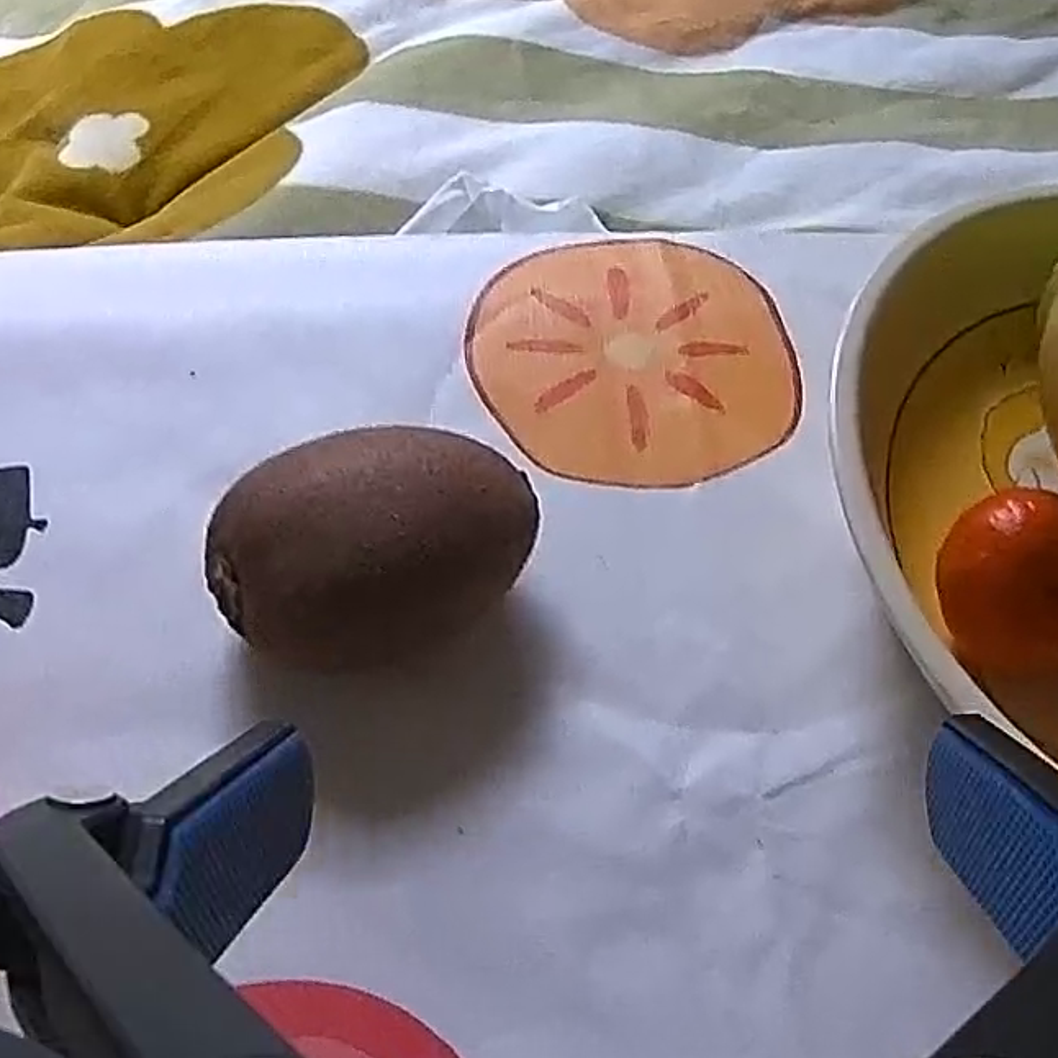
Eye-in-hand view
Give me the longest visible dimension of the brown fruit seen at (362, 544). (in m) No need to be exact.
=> 0.07 metres
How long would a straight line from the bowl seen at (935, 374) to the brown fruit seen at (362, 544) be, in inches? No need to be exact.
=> 6 inches
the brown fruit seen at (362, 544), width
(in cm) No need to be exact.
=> 5 centimetres
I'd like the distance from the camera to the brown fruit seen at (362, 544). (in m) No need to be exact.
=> 0.23 metres
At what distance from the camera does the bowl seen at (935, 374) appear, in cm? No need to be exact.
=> 30 centimetres
